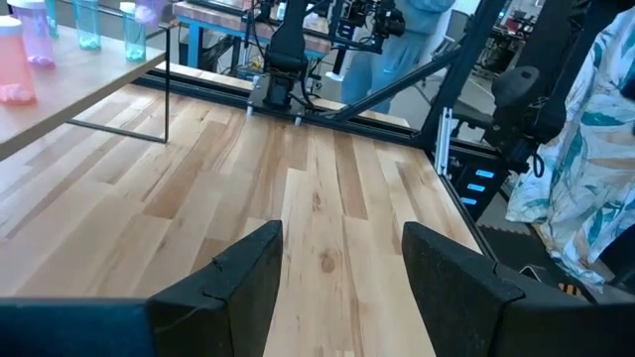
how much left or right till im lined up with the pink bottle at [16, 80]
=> 25.3 cm to the left
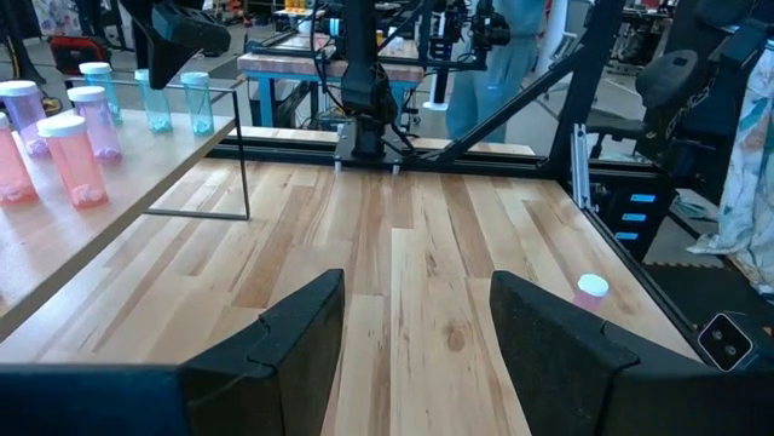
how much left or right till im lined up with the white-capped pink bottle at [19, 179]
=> 28.4 cm to the left
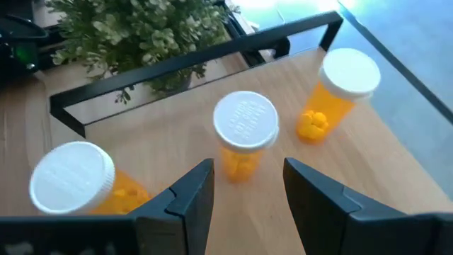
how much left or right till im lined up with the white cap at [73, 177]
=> 6.6 cm to the left
